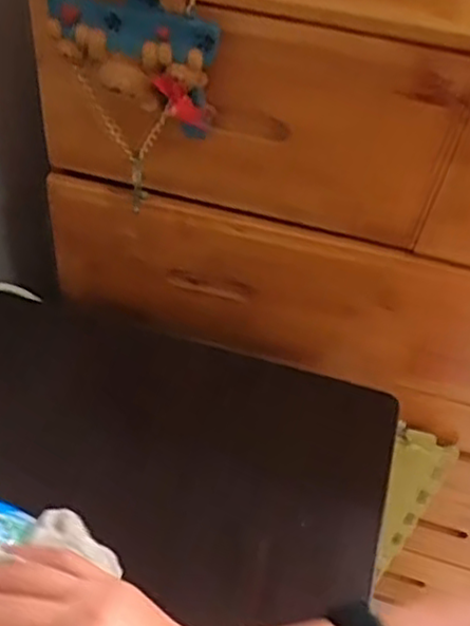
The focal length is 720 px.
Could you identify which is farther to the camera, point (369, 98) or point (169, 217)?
point (169, 217)

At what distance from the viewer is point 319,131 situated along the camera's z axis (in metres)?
0.657

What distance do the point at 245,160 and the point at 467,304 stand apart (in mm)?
266

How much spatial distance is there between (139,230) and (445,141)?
1.034ft

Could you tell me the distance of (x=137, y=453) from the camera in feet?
2.221

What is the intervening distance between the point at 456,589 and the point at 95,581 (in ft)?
3.416

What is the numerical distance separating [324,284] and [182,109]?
256mm

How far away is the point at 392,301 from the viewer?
0.779m

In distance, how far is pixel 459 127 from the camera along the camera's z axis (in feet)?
2.060

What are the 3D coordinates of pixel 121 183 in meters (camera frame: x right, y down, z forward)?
(-0.116, -0.131, 0.743)

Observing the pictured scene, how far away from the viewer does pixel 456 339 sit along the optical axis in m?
0.793

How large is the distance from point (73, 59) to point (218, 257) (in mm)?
251

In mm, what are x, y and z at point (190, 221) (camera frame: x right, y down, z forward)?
(-47, -93, 755)

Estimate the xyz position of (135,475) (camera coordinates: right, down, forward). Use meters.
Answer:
(-0.093, 0.153, 0.664)

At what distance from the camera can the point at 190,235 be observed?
2.526ft

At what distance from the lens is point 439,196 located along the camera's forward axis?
0.685 m

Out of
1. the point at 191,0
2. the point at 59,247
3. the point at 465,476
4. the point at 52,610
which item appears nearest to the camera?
the point at 52,610

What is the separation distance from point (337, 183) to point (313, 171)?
25 mm

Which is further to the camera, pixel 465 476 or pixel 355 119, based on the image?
pixel 465 476

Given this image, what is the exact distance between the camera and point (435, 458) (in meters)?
0.944

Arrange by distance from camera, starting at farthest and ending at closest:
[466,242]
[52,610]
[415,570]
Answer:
[415,570]
[466,242]
[52,610]

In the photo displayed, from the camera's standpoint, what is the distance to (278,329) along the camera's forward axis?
2.810ft

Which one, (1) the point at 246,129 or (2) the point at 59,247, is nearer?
(1) the point at 246,129
